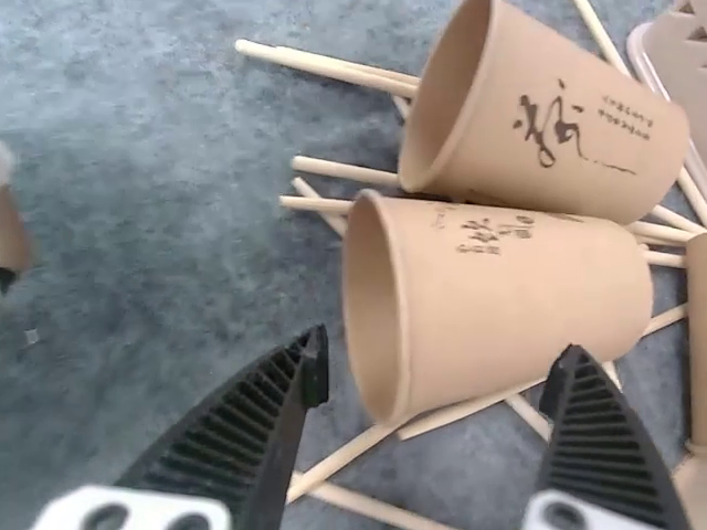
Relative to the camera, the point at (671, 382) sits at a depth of 218 millimetres.
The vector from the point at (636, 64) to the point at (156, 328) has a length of 257 millimetres.
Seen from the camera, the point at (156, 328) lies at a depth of 177 millimetres.
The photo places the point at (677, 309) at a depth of 224 millimetres.
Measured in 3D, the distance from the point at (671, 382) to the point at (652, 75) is 150 millimetres.
